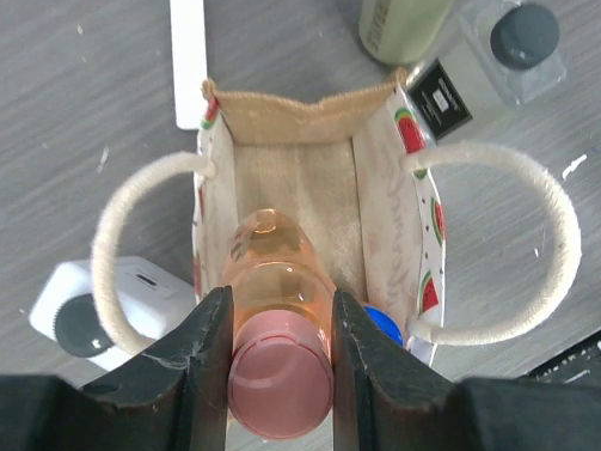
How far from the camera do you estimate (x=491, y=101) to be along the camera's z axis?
30.7 cm

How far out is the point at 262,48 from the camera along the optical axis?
1.462 ft

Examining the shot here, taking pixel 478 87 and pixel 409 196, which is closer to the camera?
pixel 478 87

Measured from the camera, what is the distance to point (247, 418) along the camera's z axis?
11.8cm

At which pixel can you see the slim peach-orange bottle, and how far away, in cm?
[283,270], 16.3 cm

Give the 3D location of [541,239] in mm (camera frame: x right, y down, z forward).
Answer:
(232, 14, 456)

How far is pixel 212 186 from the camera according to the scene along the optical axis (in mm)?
315

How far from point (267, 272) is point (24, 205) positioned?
1.181 feet

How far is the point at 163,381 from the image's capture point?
7.5cm

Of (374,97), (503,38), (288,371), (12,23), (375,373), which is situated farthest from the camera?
(12,23)

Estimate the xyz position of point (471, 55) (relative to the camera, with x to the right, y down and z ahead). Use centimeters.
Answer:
(10.8, -10.7, 30.2)

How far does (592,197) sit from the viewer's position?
460 mm

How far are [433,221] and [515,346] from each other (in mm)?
217

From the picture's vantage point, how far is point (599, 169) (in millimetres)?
462

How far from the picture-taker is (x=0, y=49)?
0.43 meters

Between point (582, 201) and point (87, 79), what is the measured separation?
0.49 meters

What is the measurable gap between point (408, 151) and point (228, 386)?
0.783ft

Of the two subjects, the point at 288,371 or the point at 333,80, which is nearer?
the point at 288,371
